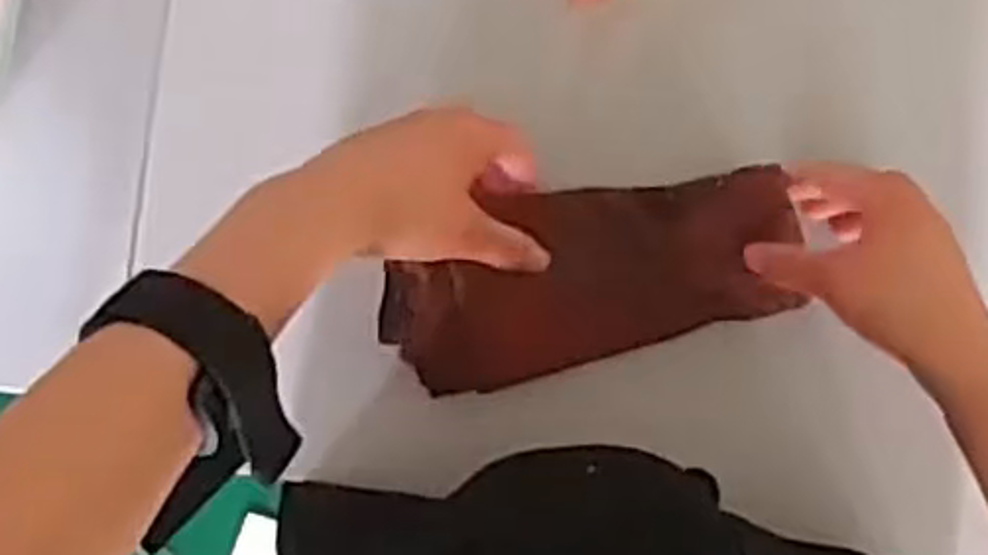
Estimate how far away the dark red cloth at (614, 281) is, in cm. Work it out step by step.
Endpoints: (378, 324), (796, 210)
True size: about 19.2 cm
Size in pixels = sqrt((796 - 378)^2 + (324 - 210)^2) = 433 px
Focal length: about 1250 px
Distance from the camera = focal length * true size / size in pixels = 1250 * 19.2 / 433 = 55.4 cm
